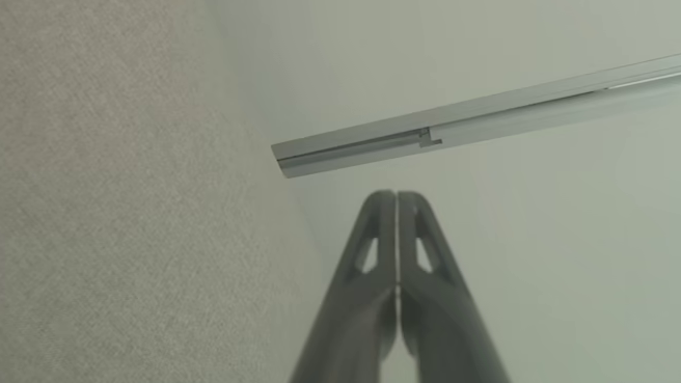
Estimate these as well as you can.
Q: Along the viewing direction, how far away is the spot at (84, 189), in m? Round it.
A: It's about 0.23 m away.
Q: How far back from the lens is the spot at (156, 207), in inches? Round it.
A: Maybe 11 in.
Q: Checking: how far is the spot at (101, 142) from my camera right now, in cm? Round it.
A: That's 24 cm.
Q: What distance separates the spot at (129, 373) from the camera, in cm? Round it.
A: It's 24 cm away.
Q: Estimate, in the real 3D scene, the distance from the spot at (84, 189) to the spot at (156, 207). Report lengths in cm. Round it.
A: About 5 cm, straight-line.
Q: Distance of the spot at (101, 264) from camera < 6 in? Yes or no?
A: No.
